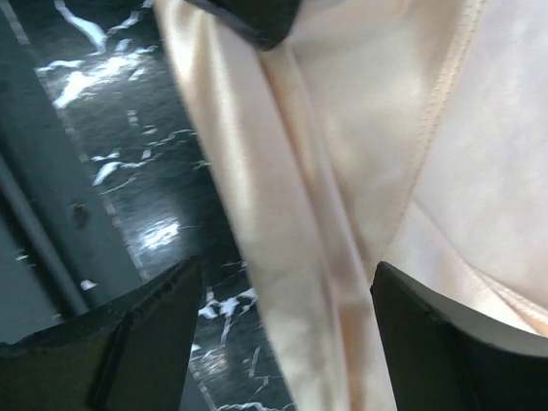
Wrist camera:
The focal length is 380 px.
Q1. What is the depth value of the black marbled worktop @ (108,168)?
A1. The range from the camera to the black marbled worktop @ (108,168) is 16.9 cm.

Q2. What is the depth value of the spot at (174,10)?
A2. The range from the camera to the spot at (174,10) is 13.7 cm.

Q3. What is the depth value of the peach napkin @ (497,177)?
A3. The range from the camera to the peach napkin @ (497,177) is 18.1 cm.

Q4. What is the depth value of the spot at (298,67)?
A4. The range from the camera to the spot at (298,67) is 15.7 cm.

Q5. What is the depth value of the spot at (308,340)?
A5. The range from the camera to the spot at (308,340) is 18.3 cm.

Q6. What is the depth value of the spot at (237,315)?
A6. The range from the camera to the spot at (237,315) is 18.5 cm.

